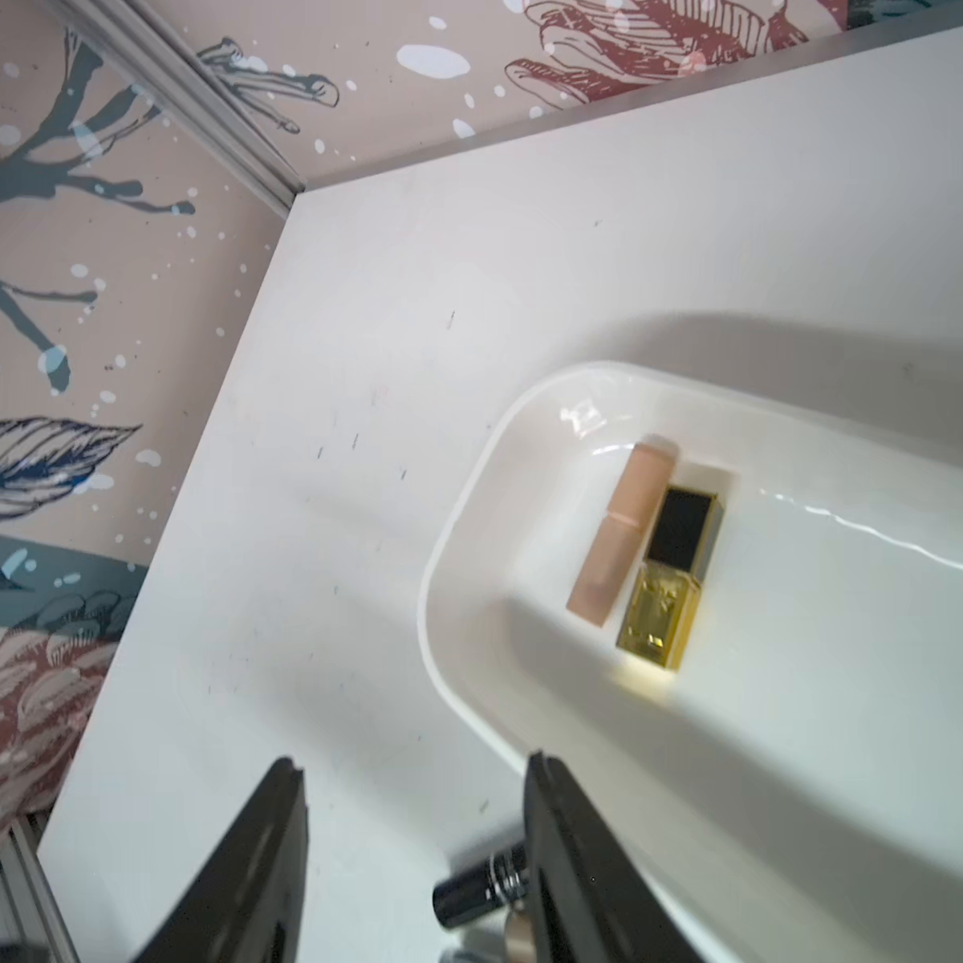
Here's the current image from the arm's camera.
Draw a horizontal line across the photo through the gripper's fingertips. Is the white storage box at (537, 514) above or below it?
above

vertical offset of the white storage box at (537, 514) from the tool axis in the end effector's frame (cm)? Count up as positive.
-7

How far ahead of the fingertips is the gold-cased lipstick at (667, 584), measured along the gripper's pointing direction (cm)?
13

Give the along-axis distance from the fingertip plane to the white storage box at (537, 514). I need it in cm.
21

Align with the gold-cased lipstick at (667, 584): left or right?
right

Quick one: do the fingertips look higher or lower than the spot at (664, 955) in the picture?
higher

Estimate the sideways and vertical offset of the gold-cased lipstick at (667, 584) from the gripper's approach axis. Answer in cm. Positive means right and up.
11, -6

